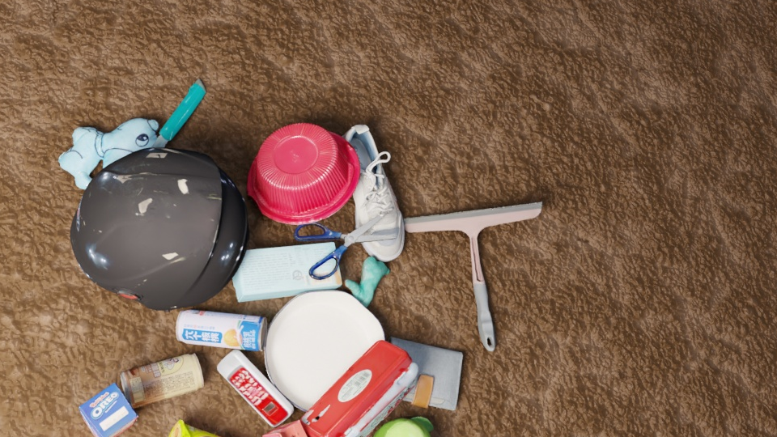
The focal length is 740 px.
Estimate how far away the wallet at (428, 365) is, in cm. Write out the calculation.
Edge pixels: (391, 341), (463, 357)
Actual size ≈ 12.3 cm
Apparent size = sqrt((463 - 391)^2 + (357 - 341)^2) = 74 px
Depth = focal length * actual size / apparent size = 740 * 12.3 / 74 = 123.0 cm
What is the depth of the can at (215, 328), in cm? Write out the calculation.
Edge pixels: (175, 325), (265, 334)
Actual size ≈ 13.9 cm
Apparent size = sqrt((265 - 175)^2 + (334 - 325)^2) = 90 px
Depth = focal length * actual size / apparent size = 740 * 13.9 / 90 = 114.3 cm
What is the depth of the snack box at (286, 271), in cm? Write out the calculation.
Edge pixels: (232, 284), (339, 273)
Actual size ≈ 17.6 cm
Apparent size = sqrt((339 - 232)^2 + (284 - 273)^2) = 108 px
Depth = focal length * actual size / apparent size = 740 * 17.6 / 108 = 120.6 cm
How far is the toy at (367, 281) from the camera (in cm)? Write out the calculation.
Edge pixels: (385, 263), (354, 296)
Actual size ≈ 7.6 cm
Apparent size = sqrt((385 - 354)^2 + (296 - 263)^2) = 45 px
Depth = focal length * actual size / apparent size = 740 * 7.6 / 45 = 125.0 cm
